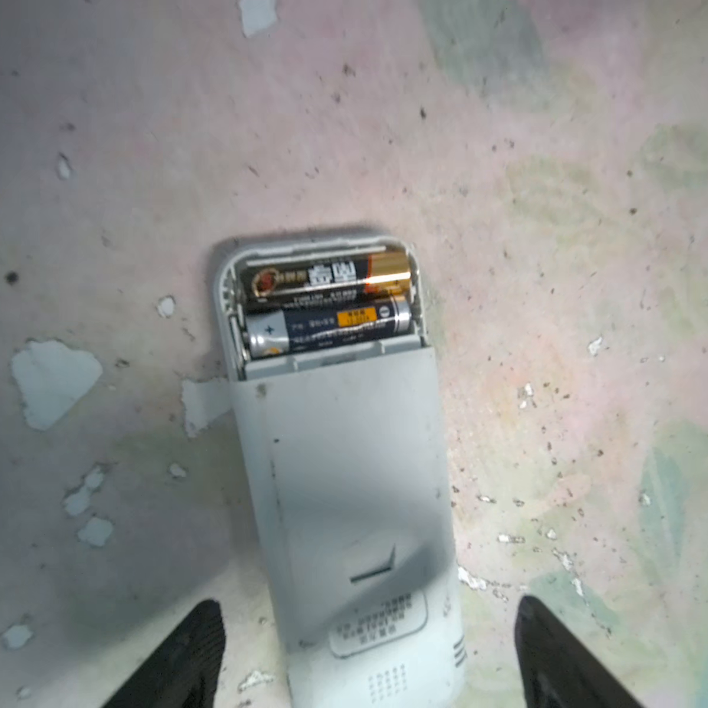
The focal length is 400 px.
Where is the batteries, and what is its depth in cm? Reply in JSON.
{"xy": [329, 325], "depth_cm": 10.2}
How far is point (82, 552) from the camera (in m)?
0.104
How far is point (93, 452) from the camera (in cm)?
10.2
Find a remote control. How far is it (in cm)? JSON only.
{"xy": [347, 484], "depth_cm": 10.5}
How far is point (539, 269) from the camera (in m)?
0.130
